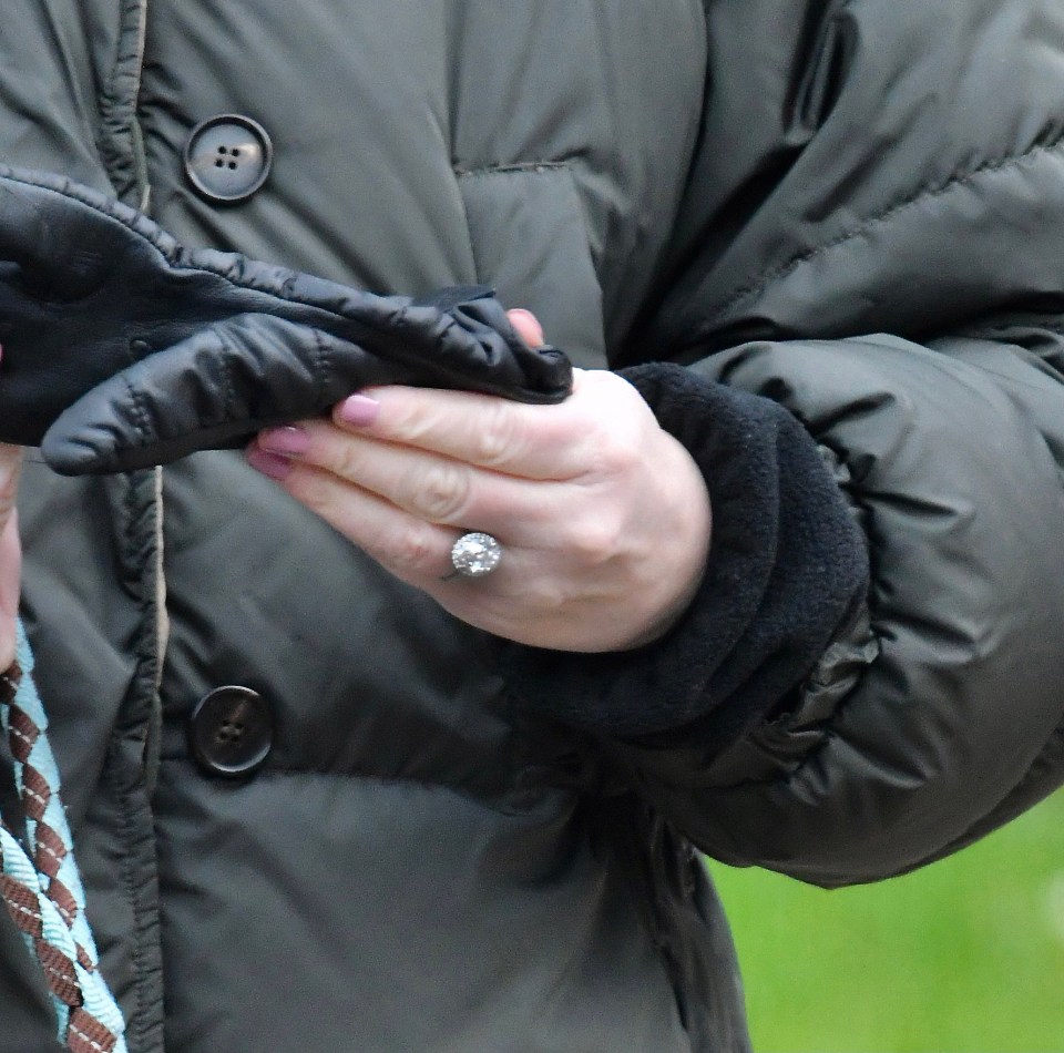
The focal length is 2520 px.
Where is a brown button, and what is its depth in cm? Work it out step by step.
Position in the image: (231, 732)
Edges: (225, 776), (237, 687)
Apparent size = √((237 − 225)² + (776 − 687)²) = 90 px
True size ≈ 2.8 cm
Distance = focal length × true size / apparent size = 2520 × 2.8 / 90 = 78.4 cm
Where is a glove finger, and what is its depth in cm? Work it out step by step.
Position in the image: (204, 395)
Edges: (41, 448), (364, 351)
Apparent size = √((364 − 41)² + (448 − 351)²) = 337 px
True size ≈ 9.3 cm
Distance = focal length × true size / apparent size = 2520 × 9.3 / 337 = 69.5 cm
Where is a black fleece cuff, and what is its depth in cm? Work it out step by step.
Position in the image: (739, 590)
Edges: (643, 739), (802, 427)
Apparent size = √((802 − 643)² + (739 − 427)²) = 350 px
True size ≈ 11.3 cm
Distance = focal length × true size / apparent size = 2520 × 11.3 / 350 = 81.4 cm
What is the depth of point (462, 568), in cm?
75.8
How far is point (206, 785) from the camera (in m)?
0.805
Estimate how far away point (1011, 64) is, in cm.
89.5
